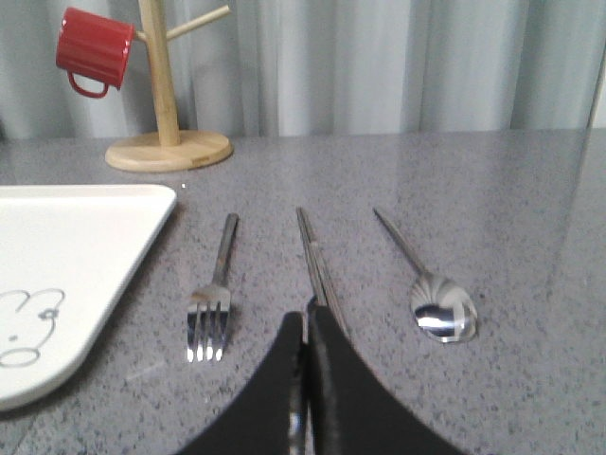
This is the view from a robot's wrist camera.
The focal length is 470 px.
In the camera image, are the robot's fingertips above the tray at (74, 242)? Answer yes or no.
No.

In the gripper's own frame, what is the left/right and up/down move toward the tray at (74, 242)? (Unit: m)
In the gripper's own frame, pointing the fingers straight at the tray at (74, 242) calls for a shift of 0.181 metres to the left and 0.076 metres down.

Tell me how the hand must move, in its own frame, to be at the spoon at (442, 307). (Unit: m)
The gripper should go 0.078 metres to the right, 0.072 metres down and 0.135 metres forward.

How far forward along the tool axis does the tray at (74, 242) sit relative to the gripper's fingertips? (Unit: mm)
Looks like 237 millimetres.

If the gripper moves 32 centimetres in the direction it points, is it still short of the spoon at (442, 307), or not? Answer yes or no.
No.

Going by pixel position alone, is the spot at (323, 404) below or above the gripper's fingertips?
In the photo, the spot at (323, 404) is below the gripper's fingertips.

